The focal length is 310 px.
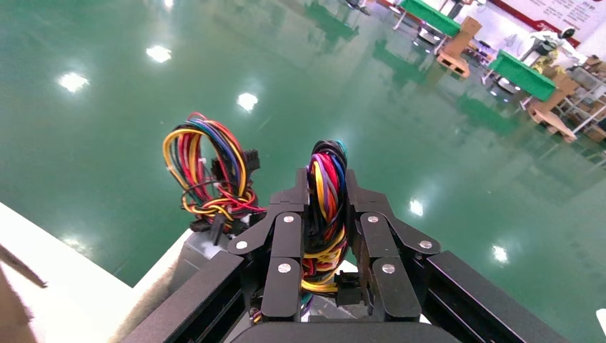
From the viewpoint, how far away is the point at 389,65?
3.61m

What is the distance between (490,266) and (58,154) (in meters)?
2.44

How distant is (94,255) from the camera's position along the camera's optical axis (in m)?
1.07

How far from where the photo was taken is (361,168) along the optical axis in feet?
7.02

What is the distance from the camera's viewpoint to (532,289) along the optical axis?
2.02 m

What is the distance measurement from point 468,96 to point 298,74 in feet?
8.58

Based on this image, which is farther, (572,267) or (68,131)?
(572,267)

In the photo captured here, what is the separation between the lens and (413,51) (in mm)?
4317

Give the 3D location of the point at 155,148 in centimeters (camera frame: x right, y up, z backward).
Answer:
(-71.5, 12.8, -148.6)

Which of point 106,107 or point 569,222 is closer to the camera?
point 106,107

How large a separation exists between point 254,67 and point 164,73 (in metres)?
0.72

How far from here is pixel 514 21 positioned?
5119mm

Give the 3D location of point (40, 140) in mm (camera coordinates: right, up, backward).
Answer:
(-1089, 143, -1270)

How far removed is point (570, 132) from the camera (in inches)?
181.57

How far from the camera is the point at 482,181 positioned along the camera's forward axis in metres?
2.72

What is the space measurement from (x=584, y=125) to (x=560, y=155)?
1786mm

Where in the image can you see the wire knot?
(325, 193)

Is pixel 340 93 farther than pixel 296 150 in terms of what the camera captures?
Yes
